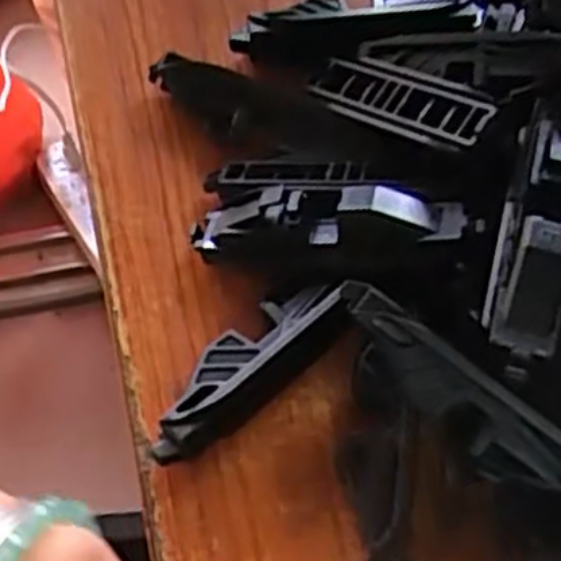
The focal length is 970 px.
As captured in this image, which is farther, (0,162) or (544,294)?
(0,162)

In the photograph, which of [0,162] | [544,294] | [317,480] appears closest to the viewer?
[544,294]

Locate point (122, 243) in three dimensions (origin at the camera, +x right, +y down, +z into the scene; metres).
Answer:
(-0.048, -0.011, 0.295)

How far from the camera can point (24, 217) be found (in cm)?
93.8

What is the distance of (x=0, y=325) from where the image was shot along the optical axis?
919 mm

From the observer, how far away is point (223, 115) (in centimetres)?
30.2

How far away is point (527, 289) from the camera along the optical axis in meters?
0.24

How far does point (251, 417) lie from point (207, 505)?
2.7cm

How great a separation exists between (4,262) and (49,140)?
0.481 ft

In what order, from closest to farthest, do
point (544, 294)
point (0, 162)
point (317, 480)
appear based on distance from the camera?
1. point (544, 294)
2. point (317, 480)
3. point (0, 162)

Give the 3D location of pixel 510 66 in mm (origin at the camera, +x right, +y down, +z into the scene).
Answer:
(67, -63, 284)

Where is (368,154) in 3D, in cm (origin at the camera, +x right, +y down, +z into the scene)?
(2.6, -3.7, 28.4)

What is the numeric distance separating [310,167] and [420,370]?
2.77 inches

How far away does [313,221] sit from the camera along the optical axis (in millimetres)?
273

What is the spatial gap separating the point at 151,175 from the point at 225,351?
0.227 ft

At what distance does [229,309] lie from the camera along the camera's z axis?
28.1cm

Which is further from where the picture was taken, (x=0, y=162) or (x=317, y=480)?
(x=0, y=162)

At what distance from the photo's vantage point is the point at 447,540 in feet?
0.84

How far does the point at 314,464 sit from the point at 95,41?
0.522 ft

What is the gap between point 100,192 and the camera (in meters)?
0.30

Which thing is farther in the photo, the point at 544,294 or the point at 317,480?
the point at 317,480

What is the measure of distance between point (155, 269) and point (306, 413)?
0.204 ft

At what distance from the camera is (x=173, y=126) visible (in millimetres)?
312
